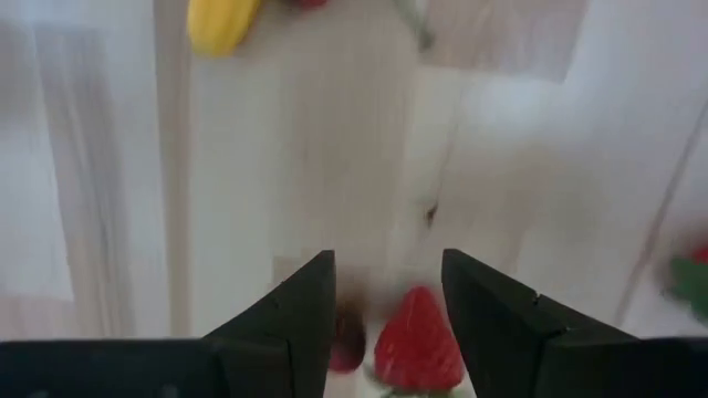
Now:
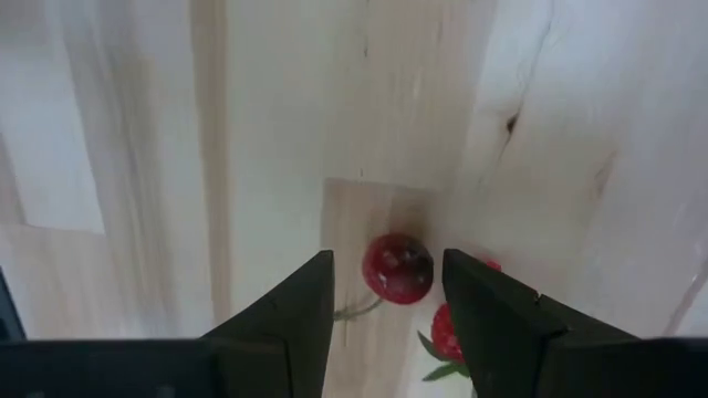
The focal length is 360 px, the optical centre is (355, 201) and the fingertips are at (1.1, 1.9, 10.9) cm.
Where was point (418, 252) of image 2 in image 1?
[354, 326]
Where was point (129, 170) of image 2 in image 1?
[101, 243]
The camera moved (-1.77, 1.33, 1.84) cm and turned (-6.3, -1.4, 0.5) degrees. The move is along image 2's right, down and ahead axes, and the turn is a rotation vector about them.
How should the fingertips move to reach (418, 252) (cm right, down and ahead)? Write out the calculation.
In image 1: (354, 326)
Lens distortion: small
Corrected for the turn = (354, 326) rotated by (6.3, 1.4, -0.5) degrees = (364, 283)
Shift in x = 364 - 418 = -54 px
Pixels from centre = 364 - 355 = 9 px
Depth = (focal length * move right - pixels from centre * move ahead) / shift = (360 * (-1.77) - 9 * 1.84) / (-54) = (-637.2 - 16.56) / (-54) = -653.76 / (-54) = 12.1 cm
Right of the camera = (x - centre x) * depth / focal length = (418 - 355) * 12.1 / 360 = 2.1 cm
Down from the camera = (y - centre y) * depth / focal length = (252 - 201) * 12.1 / 360 = 1.7 cm
Offset = (right, down, depth) - fingertips = (2.1, 1.7, 12.1) - (1.1, 1.9, 10.9) = (1.0, -0.2, 1.2) cm
Would closing now pinch that exact spot? maybe
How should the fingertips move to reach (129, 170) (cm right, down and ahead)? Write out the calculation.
In image 1: (101, 243)
Lens distortion: small
Corrected for the turn = (101, 243) rotated by (6.3, 1.4, -0.5) degrees = (116, 205)
Shift in y = 205 - 170 = 35 px
Pixels from centre = 205 - 201 = 4 px
Depth = (focal length * move down - pixels from centre * move ahead) / shift = (360 * 1.33 - 4 * 1.84) / 35 = (478.8 - 7.36) / 35 = 471.44 / 35 = 13.5 cm
Right of the camera = (x - centre x) * depth / focal length = (129 - 355) * 13.5 / 360 = -8.5 cm
Down from the camera = (y - centre y) * depth / focal length = (170 - 201) * 13.5 / 360 = -1.2 cm
Offset = (right, down, depth) - fingertips = (-8.5, -1.2, 13.5) - (1.1, 1.9, 10.9) = (-9.6, -3.1, 2.6) cm
Would closing now pinch that exact spot? no
